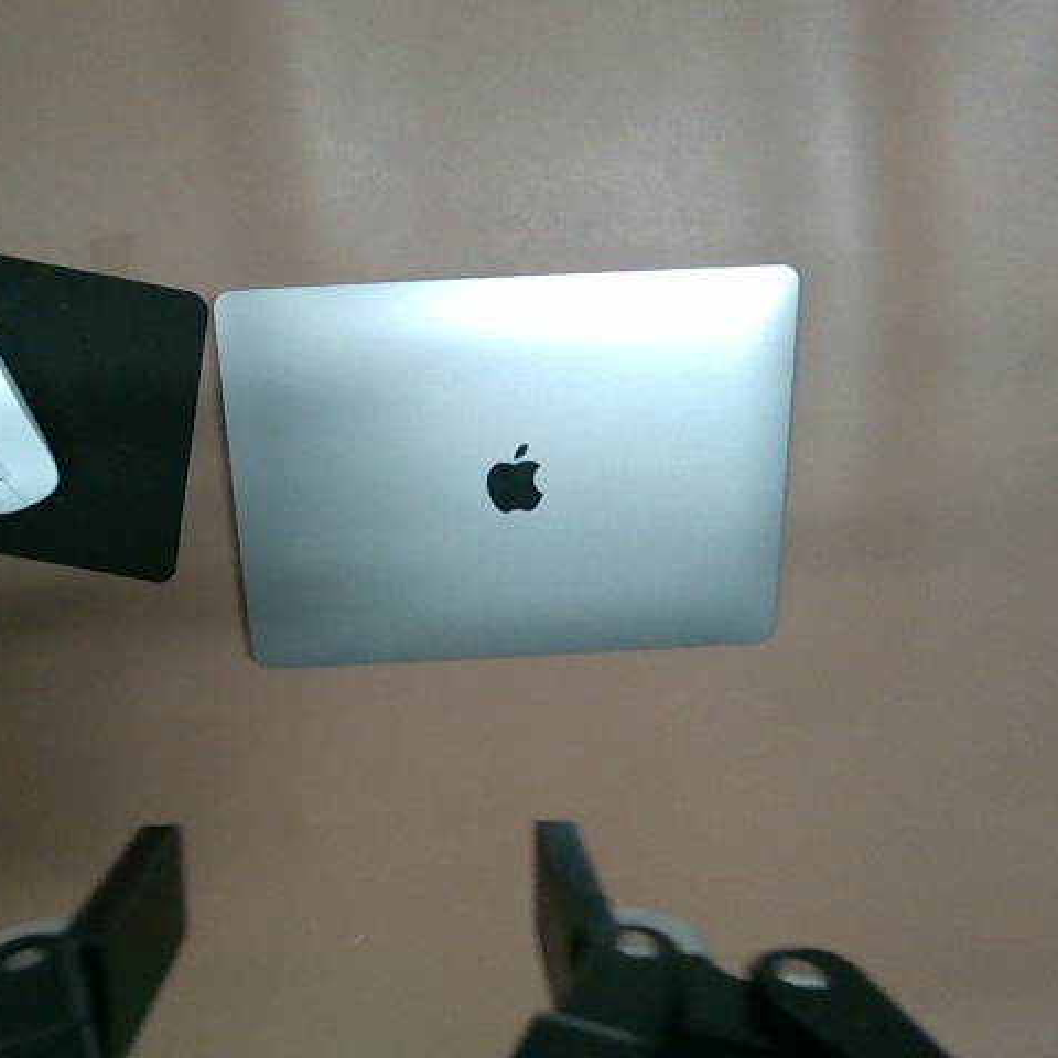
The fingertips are 31.9 cm off the table.
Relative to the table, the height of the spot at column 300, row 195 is 0.0 cm.
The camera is 45.9 cm above the table.
